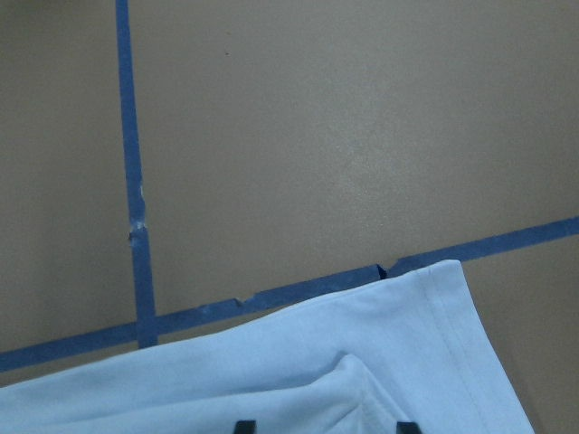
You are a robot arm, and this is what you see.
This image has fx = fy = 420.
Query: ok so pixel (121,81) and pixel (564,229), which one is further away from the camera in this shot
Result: When pixel (121,81) and pixel (564,229) are compared by camera distance, the farther is pixel (121,81).
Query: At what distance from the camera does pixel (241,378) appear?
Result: From the viewpoint of this photo, pixel (241,378) is 202 millimetres away.
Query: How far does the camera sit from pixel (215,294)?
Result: Pixel (215,294) is at a depth of 224 millimetres.
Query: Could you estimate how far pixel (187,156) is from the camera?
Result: The estimated depth of pixel (187,156) from the camera is 266 millimetres.
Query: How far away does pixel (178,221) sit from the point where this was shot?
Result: The range from the camera to pixel (178,221) is 245 millimetres.
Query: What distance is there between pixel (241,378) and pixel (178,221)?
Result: Pixel (241,378) and pixel (178,221) sit about 97 millimetres from each other.
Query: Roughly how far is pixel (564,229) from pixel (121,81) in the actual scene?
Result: Going straight from pixel (564,229) to pixel (121,81) covers 299 millimetres.
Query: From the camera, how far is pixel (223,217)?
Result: In this image, the depth of pixel (223,217) is roughly 245 millimetres.
